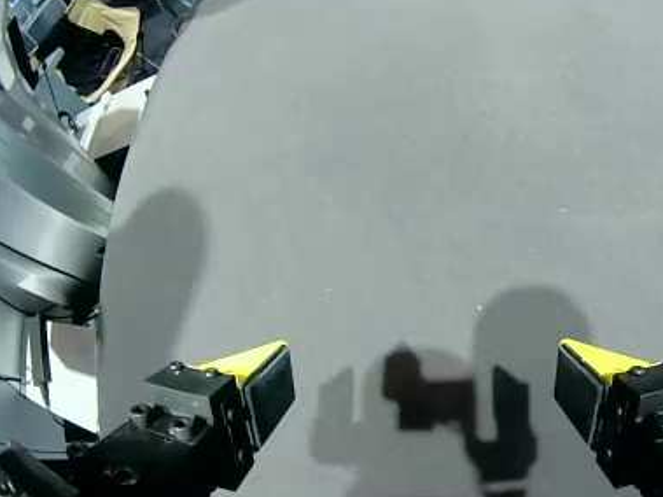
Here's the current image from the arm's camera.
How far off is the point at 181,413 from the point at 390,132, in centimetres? Looks like 24.6 cm.
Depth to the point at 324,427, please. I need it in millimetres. It's about 222 mm away.
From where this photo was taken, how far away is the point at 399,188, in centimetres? It's about 25.4 cm away.
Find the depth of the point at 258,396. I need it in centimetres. Around 9.6 cm.
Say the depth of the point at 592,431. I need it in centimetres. It's 6.7 cm away.
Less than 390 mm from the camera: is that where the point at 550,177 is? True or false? true
